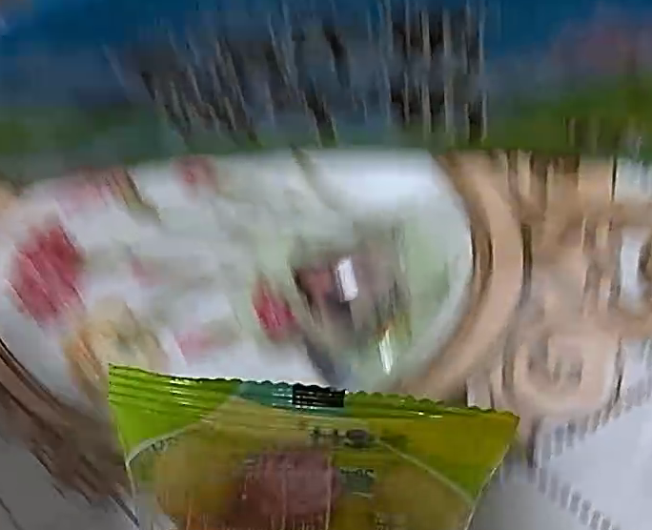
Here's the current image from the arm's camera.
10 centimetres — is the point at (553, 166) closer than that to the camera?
nope
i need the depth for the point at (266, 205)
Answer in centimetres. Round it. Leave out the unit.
23
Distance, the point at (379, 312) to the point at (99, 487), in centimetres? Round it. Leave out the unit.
13
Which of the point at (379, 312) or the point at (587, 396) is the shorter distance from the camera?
point at (587, 396)
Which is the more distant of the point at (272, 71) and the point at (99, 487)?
point at (99, 487)
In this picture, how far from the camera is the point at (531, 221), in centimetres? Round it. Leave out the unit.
21
